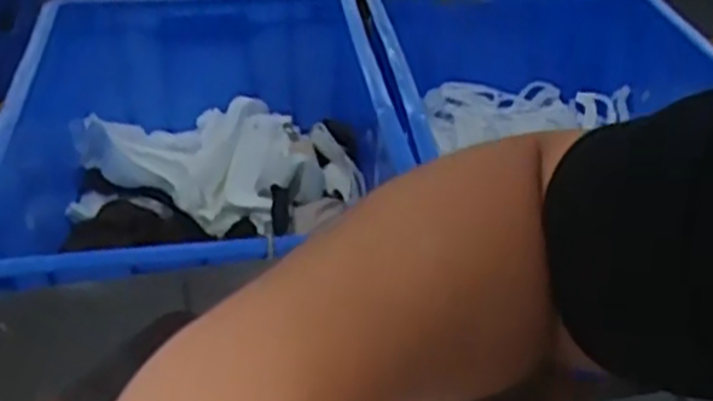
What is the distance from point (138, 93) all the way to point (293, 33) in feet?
0.725

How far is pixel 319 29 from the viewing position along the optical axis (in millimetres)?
960

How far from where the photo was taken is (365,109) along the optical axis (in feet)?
2.939

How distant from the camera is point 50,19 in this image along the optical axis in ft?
3.133

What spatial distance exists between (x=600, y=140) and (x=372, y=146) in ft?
1.702

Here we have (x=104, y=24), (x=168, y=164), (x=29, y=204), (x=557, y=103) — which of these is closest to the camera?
(x=29, y=204)

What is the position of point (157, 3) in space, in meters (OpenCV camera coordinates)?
(-0.231, -0.229, 0.980)

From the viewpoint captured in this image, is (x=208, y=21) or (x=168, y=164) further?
(x=208, y=21)

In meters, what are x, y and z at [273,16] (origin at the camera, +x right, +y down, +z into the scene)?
(-0.097, -0.216, 0.984)

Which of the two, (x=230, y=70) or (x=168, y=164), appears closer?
(x=168, y=164)

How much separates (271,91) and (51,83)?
0.842 ft

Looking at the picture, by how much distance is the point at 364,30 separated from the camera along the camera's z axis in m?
0.960

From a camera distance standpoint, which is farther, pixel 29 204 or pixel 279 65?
pixel 279 65

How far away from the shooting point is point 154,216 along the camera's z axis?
87.4 centimetres

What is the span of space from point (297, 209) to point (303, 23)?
23.6cm

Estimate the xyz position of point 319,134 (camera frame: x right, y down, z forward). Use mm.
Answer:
(-42, -76, 960)

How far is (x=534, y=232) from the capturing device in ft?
1.211

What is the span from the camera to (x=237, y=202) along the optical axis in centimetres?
90.8

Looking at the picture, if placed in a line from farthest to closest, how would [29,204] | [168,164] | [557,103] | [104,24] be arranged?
[557,103] > [104,24] > [168,164] > [29,204]

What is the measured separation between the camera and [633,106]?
3.445 feet

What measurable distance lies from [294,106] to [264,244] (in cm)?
42.4

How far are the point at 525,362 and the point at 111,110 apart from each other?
0.807m

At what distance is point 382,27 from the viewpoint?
3.101 feet
